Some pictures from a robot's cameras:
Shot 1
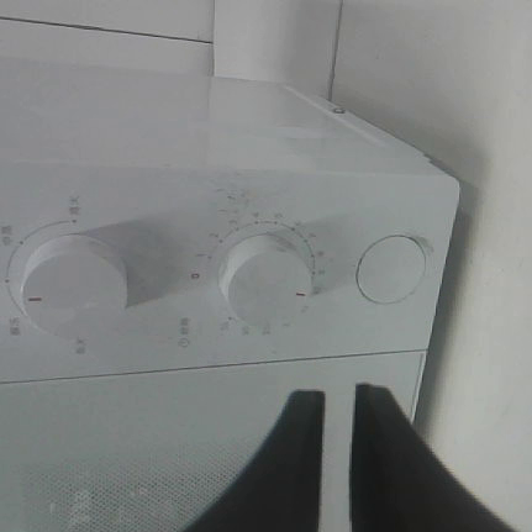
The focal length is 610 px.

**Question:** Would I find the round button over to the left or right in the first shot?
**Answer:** right

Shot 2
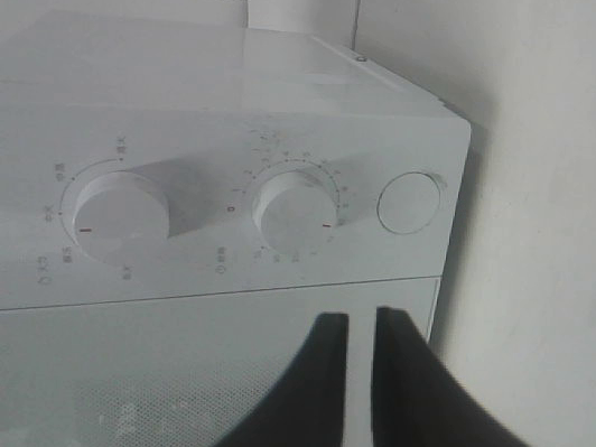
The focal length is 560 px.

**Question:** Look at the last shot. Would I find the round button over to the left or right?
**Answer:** right

